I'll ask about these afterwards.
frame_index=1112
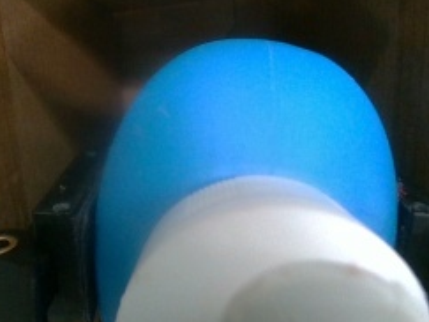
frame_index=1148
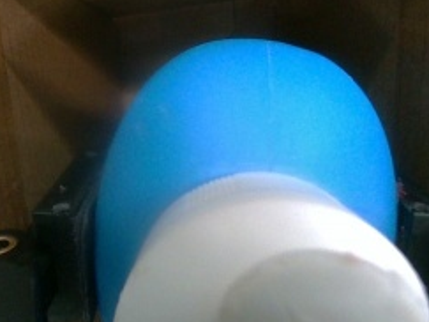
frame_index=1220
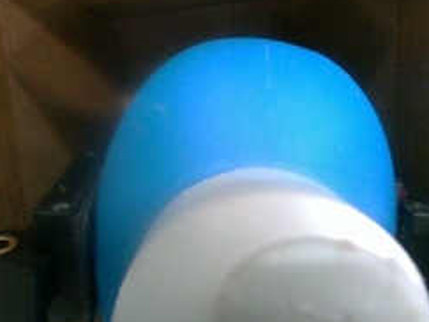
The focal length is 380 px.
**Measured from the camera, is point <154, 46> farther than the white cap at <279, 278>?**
Yes

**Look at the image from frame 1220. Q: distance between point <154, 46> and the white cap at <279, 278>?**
186 mm

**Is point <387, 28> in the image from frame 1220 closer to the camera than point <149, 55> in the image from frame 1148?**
Yes

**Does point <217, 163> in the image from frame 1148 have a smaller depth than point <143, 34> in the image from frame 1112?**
Yes

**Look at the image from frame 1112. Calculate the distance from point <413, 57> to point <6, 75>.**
76 mm

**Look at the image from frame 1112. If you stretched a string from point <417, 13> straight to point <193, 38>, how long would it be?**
150 mm

